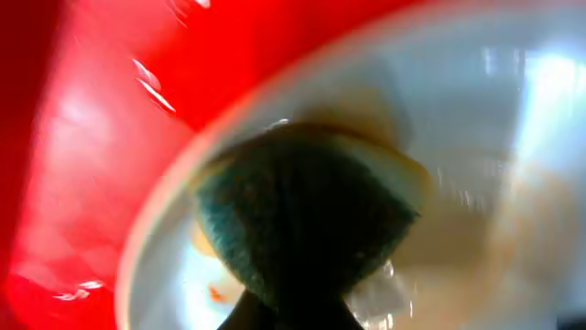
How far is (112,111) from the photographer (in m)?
0.07

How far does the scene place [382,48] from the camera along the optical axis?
6.7 cm

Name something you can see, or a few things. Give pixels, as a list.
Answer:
- green-and-yellow sponge (307, 215)

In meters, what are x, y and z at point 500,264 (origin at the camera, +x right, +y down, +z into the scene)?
(0.073, 0.035, 0.104)

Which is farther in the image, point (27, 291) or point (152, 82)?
point (27, 291)

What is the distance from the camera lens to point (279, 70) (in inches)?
2.67

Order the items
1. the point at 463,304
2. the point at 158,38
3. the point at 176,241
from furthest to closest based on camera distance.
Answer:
the point at 463,304
the point at 176,241
the point at 158,38

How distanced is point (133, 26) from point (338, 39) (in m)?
0.04

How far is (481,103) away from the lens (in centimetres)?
7.5

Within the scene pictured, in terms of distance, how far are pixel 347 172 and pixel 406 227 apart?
0.03m

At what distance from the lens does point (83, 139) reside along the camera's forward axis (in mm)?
73

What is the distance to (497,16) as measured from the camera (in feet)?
0.21

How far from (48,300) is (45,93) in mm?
76

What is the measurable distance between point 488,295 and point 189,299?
0.359 ft

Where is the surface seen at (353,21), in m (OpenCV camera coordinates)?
(0.013, -0.031, 0.064)

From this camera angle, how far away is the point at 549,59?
0.229 feet

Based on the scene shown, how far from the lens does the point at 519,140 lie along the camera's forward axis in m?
0.08

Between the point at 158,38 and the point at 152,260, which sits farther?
the point at 152,260
